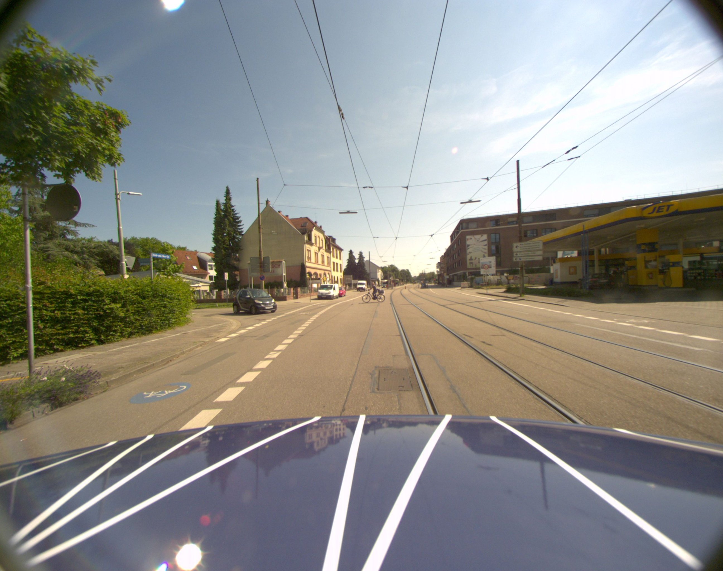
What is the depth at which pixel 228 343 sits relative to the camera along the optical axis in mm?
8054

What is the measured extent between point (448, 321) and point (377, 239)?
1335 cm

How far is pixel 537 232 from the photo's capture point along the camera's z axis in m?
61.0

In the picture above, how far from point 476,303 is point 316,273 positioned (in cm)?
3594

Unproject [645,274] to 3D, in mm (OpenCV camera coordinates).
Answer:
(21973, -1097, 19781)

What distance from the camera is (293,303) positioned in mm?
25630

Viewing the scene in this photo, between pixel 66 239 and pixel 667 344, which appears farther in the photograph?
pixel 66 239

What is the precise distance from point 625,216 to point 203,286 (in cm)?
4408

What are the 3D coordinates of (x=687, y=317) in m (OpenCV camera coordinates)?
(11.89, 1.05, 9.30)

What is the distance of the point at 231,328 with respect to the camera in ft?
35.2

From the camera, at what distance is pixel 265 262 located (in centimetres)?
2427

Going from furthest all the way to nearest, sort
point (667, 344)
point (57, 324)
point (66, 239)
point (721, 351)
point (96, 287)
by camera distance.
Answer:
1. point (66, 239)
2. point (96, 287)
3. point (57, 324)
4. point (667, 344)
5. point (721, 351)

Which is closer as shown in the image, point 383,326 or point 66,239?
point 383,326

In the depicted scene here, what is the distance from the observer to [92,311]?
7128mm

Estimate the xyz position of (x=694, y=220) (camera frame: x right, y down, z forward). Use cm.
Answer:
(2196, -448, 1681)

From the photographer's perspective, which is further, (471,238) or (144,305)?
(471,238)

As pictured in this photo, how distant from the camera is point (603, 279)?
22.2 m

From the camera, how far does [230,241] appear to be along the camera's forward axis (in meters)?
44.5

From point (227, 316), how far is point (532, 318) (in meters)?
16.1

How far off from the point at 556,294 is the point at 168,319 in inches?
962

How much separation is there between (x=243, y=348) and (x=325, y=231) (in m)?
48.5

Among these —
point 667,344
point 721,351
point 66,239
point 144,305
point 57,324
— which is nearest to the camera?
point 721,351

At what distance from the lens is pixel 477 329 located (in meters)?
8.49
